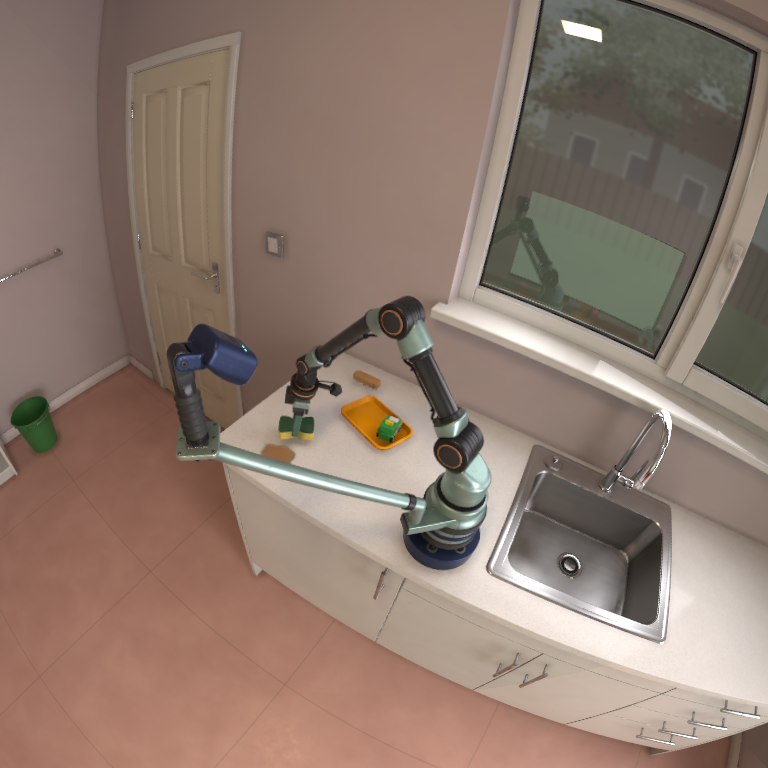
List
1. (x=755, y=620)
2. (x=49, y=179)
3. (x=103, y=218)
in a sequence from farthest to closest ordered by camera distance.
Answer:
(x=103, y=218) → (x=49, y=179) → (x=755, y=620)

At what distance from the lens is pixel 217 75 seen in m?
1.079

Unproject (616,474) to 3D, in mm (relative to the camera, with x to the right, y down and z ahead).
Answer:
(685, 266, 1007)

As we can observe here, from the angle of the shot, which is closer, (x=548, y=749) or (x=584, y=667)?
(x=584, y=667)

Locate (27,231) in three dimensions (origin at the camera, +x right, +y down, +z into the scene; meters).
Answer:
(-2.038, -0.872, 1.488)

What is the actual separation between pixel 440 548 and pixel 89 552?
68.94 inches

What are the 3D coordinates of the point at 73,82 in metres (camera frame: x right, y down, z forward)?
(-1.745, -1.695, 1.259)

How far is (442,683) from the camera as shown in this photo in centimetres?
129.1

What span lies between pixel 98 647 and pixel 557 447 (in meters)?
1.999

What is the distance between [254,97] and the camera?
1.069m

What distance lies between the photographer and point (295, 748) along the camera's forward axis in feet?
3.291

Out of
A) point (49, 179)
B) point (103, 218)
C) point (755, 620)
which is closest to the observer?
point (755, 620)

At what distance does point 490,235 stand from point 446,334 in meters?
0.329

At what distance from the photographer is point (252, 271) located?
58.19 inches

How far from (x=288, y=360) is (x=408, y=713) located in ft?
5.071

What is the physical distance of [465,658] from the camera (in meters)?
1.014

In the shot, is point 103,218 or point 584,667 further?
point 103,218

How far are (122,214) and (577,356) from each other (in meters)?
2.372

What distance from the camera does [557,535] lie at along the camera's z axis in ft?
3.639

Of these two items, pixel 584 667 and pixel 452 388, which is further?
pixel 452 388

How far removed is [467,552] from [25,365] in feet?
8.829

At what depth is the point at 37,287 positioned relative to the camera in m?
1.695

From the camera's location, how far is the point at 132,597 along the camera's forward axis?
1342 millimetres
